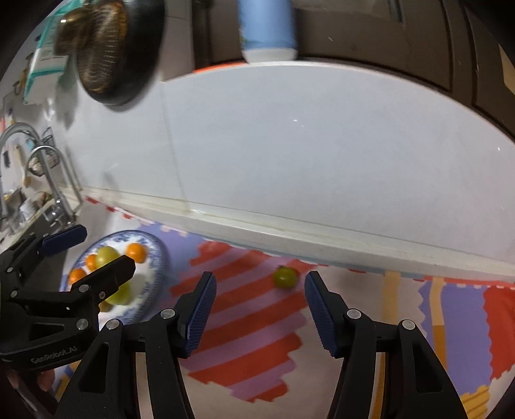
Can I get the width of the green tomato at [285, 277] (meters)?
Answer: About 0.031 meters, judging by the image.
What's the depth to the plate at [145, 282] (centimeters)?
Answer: Its depth is about 23.7 centimeters.
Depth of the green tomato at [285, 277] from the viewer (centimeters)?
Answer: I'd estimate 23.1 centimeters.
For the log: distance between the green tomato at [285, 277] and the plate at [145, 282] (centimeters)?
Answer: Around 19.3 centimeters.
